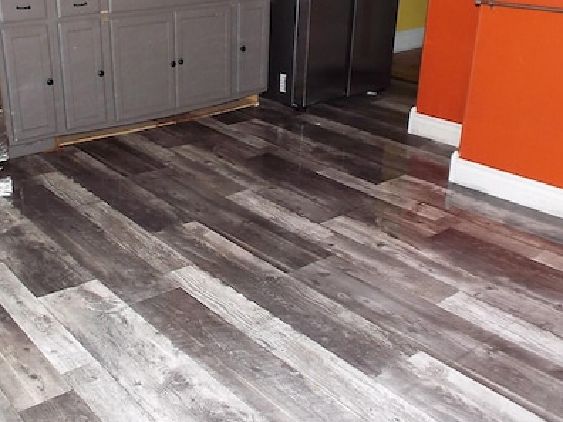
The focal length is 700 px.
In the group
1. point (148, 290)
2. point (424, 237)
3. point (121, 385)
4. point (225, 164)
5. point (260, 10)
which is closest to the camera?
point (121, 385)

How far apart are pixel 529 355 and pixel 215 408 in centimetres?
102

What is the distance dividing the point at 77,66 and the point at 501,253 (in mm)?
2341

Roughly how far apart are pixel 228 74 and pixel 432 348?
2.65 meters

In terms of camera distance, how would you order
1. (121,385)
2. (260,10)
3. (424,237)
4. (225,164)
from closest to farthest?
(121,385) < (424,237) < (225,164) < (260,10)

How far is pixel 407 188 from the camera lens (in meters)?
3.52

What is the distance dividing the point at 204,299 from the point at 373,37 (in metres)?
2.97

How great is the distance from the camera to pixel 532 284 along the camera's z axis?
8.86ft

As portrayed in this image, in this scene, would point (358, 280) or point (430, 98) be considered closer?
point (358, 280)

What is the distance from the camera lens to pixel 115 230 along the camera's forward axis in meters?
2.94

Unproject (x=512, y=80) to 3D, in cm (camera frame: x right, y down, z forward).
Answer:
(105, -60, 329)

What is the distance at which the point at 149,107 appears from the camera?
4100 mm

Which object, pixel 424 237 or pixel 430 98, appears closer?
pixel 424 237

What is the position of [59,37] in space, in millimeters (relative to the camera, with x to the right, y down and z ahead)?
(-1168, -912, 3573)

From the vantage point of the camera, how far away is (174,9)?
400cm

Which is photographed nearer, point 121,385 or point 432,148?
point 121,385

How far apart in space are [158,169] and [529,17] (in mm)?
1889

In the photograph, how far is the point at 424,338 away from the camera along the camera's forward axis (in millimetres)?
2337

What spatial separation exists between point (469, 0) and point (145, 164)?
194cm

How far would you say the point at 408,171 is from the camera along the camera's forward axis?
3.74 meters

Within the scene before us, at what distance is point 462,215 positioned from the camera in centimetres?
326

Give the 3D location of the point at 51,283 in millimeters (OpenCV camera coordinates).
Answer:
(-851, 269, 2523)

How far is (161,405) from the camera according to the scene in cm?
196
